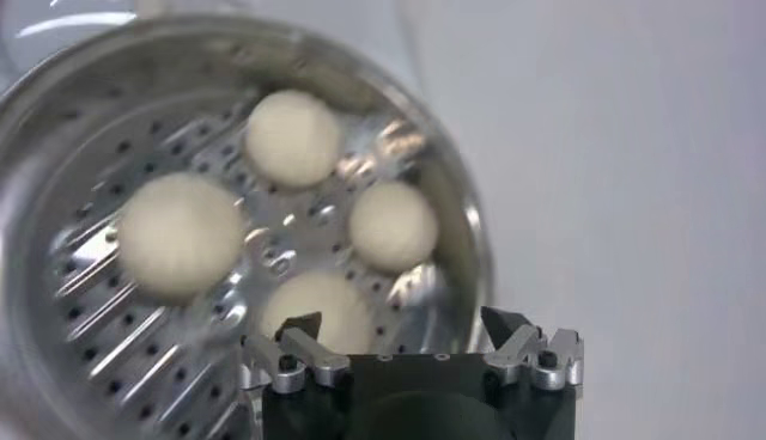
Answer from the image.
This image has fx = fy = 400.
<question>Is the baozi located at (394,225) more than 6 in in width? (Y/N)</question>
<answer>N</answer>
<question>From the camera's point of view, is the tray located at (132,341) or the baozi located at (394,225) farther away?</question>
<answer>the baozi</answer>
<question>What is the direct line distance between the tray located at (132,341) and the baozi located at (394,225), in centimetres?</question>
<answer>18.5 cm</answer>
